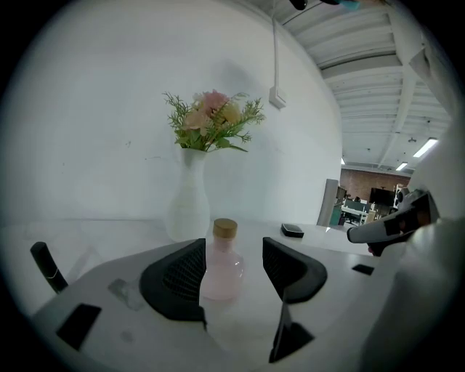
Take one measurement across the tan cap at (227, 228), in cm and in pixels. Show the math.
True size ≈ 2.6 cm
Endpoints: (214, 226), (236, 230)
Size in pixels = sqrt((236 - 214)^2 + (230 - 226)^2) = 22 px
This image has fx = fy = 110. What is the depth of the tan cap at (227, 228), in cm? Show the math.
Distance from the camera = focal length * true size / size in pixels = 110 * 2.6 / 22 = 13.0 cm
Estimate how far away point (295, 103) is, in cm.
52.2
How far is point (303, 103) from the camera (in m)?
0.571
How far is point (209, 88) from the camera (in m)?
0.290
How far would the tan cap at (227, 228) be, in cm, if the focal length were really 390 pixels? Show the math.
Distance from the camera = focal length * true size / size in pixels = 390 * 2.6 / 22 = 46.1 cm
